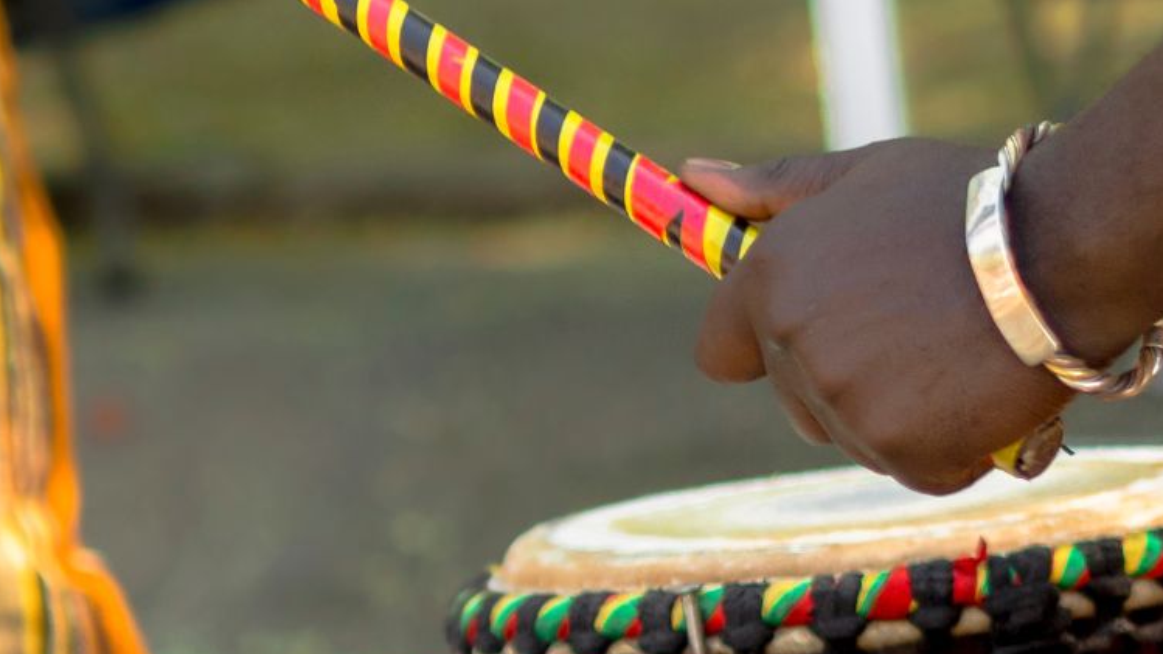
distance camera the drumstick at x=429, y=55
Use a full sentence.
From the lens, the drumstick at x=429, y=55 is about 1.6 m away.

